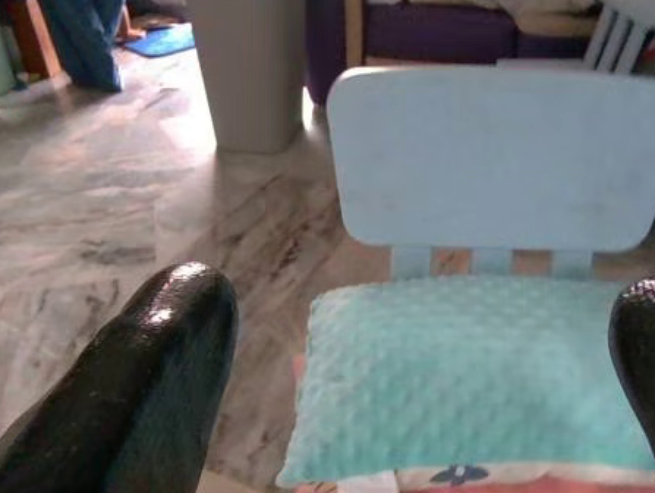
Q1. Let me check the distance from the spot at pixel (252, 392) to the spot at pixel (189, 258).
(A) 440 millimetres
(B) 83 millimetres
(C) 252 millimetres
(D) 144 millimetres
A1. (A) 440 millimetres

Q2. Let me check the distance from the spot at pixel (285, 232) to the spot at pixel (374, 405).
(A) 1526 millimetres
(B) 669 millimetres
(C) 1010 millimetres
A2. (C) 1010 millimetres

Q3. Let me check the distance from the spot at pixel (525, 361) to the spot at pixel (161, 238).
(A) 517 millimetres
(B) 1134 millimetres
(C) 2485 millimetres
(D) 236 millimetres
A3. (B) 1134 millimetres

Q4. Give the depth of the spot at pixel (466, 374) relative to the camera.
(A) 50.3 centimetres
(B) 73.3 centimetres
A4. (A) 50.3 centimetres

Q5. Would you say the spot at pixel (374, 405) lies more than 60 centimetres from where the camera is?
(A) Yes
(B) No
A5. (B) No

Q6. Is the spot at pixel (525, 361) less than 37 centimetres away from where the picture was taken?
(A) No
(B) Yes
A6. (A) No

